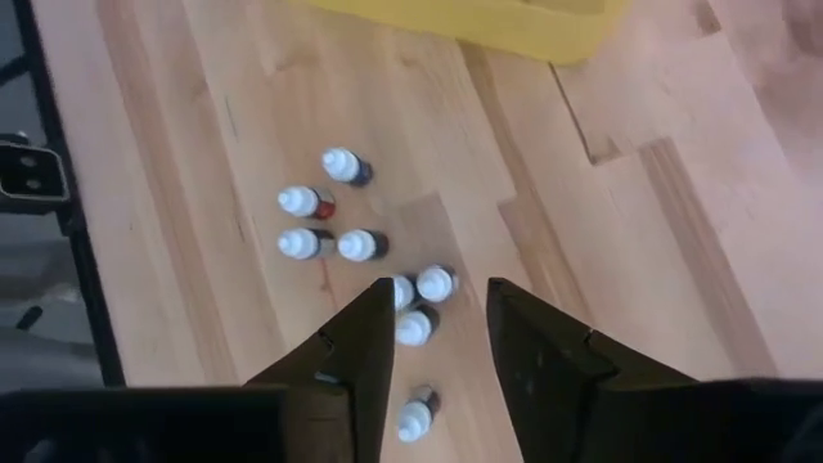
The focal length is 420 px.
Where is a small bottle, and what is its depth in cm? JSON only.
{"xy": [304, 201], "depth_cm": 24.2}
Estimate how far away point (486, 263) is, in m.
0.25
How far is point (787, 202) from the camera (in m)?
0.21
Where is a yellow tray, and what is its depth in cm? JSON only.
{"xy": [553, 31], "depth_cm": 20.8}
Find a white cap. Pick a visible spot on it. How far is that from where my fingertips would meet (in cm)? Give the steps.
Where the fingertips would meet: at (449, 300), depth ≈ 10.9 cm
White cap: at (416, 413), depth ≈ 22.4 cm
Forward = object depth - fingertip depth = 22.4 - 10.9 = 11.5 cm
Right of the fingertips ≈ -0.7 cm
Down from the fingertips ≈ 8.0 cm
Distance = √(forward² + right² + down²) = √(11.5² + (-0.7)² + 8.0²) = 14.0 cm
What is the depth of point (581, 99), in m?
0.24
